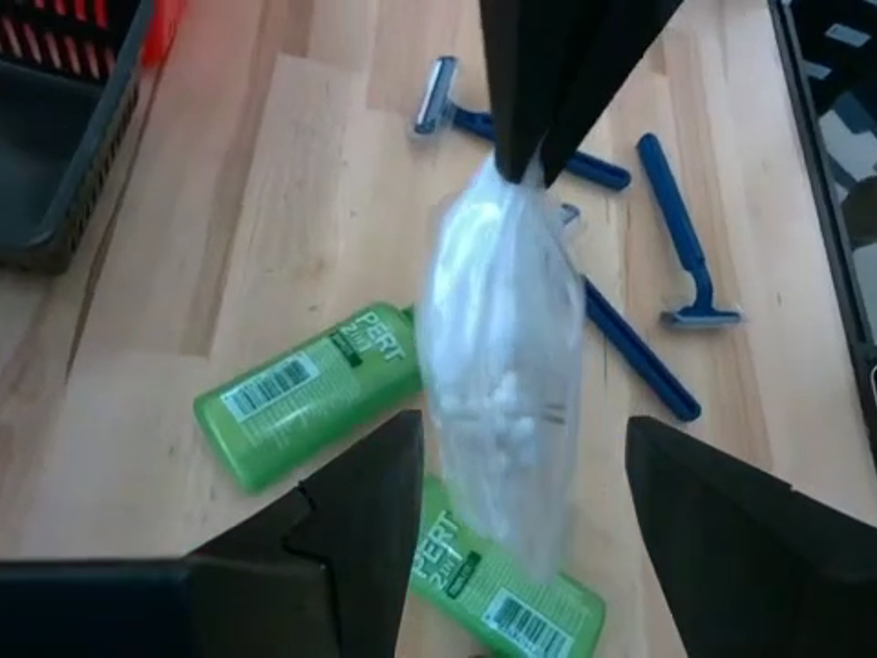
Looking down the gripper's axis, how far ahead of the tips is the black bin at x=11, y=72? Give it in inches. 6.2 in
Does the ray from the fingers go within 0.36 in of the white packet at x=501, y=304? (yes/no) no
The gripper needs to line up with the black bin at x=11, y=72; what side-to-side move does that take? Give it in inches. 7.6 in to the left
